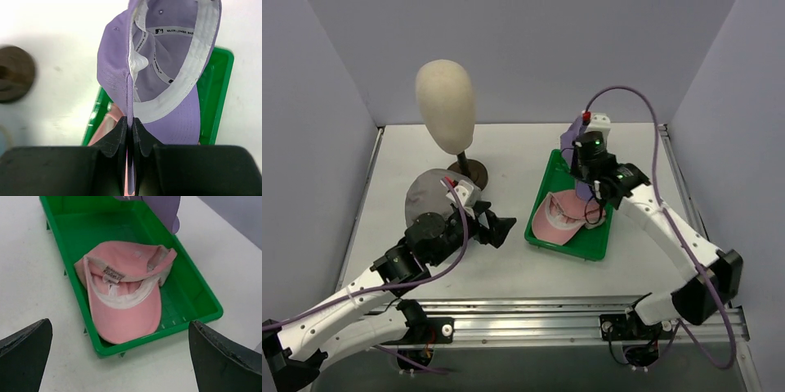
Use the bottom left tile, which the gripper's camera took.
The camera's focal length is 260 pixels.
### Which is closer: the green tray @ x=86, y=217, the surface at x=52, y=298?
surface at x=52, y=298

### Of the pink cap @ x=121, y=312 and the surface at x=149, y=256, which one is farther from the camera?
surface at x=149, y=256

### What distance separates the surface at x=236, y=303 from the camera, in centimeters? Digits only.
56.4

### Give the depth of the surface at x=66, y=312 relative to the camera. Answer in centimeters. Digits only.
45.2

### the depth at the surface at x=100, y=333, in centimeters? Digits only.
40.0

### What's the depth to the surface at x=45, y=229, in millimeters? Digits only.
545

